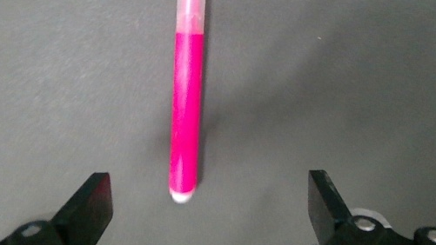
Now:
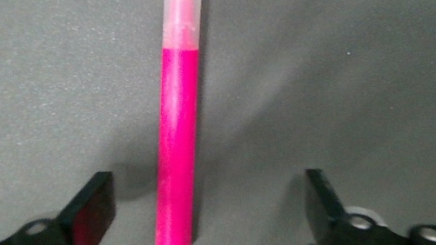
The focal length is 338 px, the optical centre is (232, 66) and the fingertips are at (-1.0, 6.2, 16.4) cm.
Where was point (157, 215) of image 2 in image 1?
[171, 162]
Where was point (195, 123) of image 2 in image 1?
[200, 89]
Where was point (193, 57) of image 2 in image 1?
[200, 40]
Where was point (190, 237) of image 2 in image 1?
[196, 178]
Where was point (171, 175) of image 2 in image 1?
[183, 128]
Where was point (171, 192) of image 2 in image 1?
[183, 140]
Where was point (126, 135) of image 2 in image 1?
[147, 99]
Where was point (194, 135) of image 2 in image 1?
[199, 99]
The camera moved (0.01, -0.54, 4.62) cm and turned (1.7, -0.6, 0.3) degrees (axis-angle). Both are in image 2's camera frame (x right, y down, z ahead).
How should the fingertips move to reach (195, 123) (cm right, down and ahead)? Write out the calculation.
Match in image 1: (200, 89)
Lens distortion: small
Without the rotation = (200, 89) rotated by (-1.7, 0.6, -0.3) degrees = (204, 99)
Parallax in y = 99 - 123 = -24 px
Pixels from centre = 99 - 66 = 33 px
Depth = (focal length · move down - pixels from centre · move ahead) / parallax = (338 · (-0.54) - 33 · 4.62) / (-24) = (-182.52 - 152.46) / (-24) = -334.98 / (-24) = 14.0 cm
Right of the camera = (x - centre x) · depth / focal length = (195 - 232) · 14.0 / 338 = -1.5 cm
Down from the camera = (y - centre y) · depth / focal length = (123 - 66) · 14.0 / 338 = 2.4 cm
From the fingertips = (right, down, depth) - fingertips = (-1.5, 2.4, 14.0) - (-1.0, 6.2, 16.4) = (-0.5, -3.8, -2.4) cm
Between the fingers? no
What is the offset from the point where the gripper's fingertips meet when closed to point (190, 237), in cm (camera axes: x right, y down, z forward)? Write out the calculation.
Match in image 1: (196, 178)
Lens distortion: small
Without the rotation = (196, 178) rotated by (-1.7, 0.6, -0.3) degrees = (200, 189)
Parallax in y = 189 - 237 = -48 px
Pixels from centre = 189 - 66 = 123 px
Depth = (focal length · move down - pixels from centre · move ahead) / parallax = (338 · (-0.54) - 123 · 4.62) / (-48) = (-182.52 - 568.26) / (-48) = -750.78 / (-48) = 15.6 cm
Right of the camera = (x - centre x) · depth / focal length = (190 - 232) · 15.6 / 338 = -1.9 cm
Down from the camera = (y - centre y) · depth / focal length = (237 - 66) · 15.6 / 338 = 7.9 cm
From the fingertips = (right, down, depth) - fingertips = (-1.9, 7.9, 15.6) - (-1.0, 6.2, 16.4) = (-0.9, 1.7, -0.8) cm
Between the fingers? maybe
